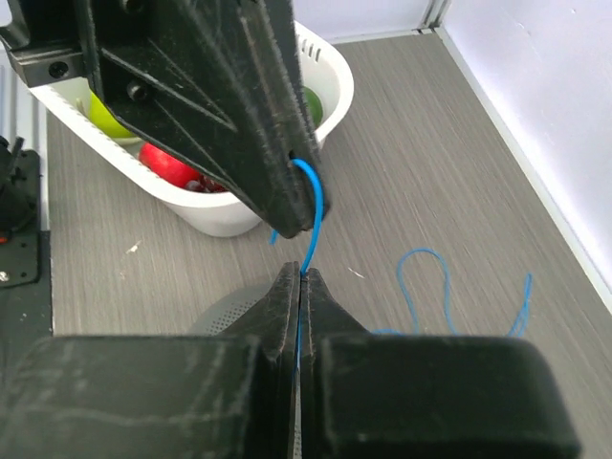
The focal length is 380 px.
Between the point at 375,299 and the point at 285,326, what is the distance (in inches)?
16.49

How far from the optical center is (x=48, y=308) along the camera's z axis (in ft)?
1.45

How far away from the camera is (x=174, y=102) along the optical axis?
0.410 feet

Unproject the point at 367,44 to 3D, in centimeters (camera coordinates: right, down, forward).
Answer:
(11.3, -34.5, 69.6)

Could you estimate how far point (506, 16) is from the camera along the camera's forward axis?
61.5cm

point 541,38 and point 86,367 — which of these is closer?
point 86,367

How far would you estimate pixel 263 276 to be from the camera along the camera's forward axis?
48.7 cm

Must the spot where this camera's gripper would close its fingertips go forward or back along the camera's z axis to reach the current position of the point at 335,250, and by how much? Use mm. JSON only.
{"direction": "forward", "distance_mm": 363}

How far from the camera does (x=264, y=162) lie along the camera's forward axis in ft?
0.36

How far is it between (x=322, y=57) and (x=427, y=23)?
0.44m

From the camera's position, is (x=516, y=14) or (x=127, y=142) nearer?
(x=127, y=142)

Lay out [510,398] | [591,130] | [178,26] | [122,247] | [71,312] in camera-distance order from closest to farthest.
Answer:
1. [510,398]
2. [178,26]
3. [71,312]
4. [122,247]
5. [591,130]

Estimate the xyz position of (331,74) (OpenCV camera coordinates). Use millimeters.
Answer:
(30, -193, 466)

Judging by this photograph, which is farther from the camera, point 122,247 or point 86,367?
point 122,247

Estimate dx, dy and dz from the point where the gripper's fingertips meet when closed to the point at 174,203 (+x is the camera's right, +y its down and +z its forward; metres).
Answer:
(-0.124, -0.043, 0.208)

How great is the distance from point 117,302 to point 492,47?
72.3 centimetres

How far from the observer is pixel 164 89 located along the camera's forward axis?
112 millimetres

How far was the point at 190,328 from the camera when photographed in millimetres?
429

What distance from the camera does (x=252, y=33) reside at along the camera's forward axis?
99mm

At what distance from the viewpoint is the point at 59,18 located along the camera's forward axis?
11.4 cm

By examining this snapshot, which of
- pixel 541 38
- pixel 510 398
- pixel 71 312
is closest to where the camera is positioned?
pixel 510 398

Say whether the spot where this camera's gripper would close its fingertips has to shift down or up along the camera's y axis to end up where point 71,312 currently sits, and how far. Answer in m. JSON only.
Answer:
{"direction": "down", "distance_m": 0.082}

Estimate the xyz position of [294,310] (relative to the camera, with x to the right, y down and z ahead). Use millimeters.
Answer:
(-3, 21, 97)

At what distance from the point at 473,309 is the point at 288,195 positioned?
459 mm

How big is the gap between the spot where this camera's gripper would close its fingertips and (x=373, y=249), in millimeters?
381

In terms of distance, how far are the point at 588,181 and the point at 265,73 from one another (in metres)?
0.61

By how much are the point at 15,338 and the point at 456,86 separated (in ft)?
2.48
